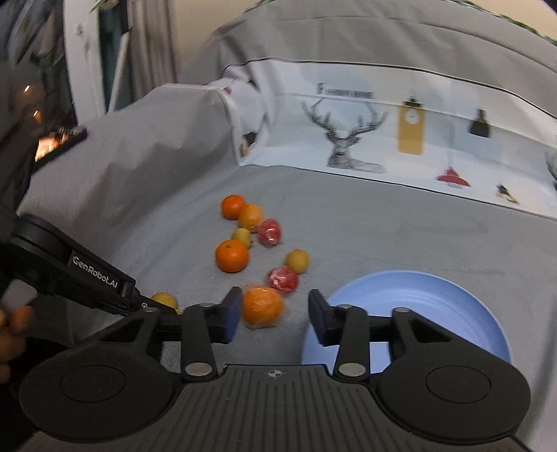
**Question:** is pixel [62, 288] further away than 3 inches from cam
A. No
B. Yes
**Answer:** B.

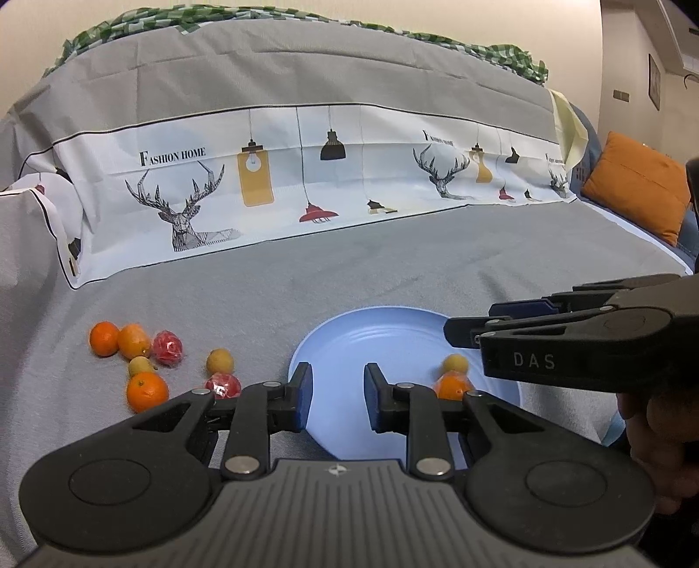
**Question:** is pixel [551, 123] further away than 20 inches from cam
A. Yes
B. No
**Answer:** A.

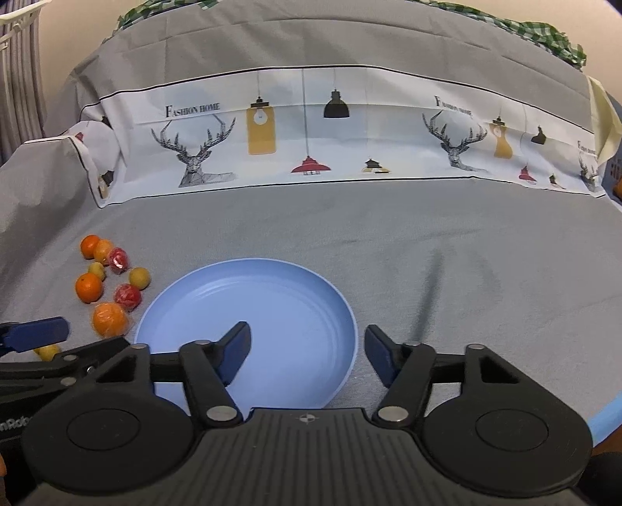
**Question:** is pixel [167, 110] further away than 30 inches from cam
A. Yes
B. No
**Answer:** B.

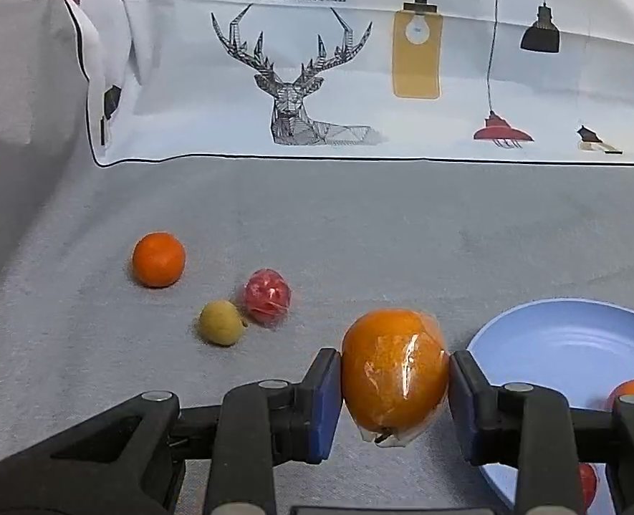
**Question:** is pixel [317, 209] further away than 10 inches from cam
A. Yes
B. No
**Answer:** A.

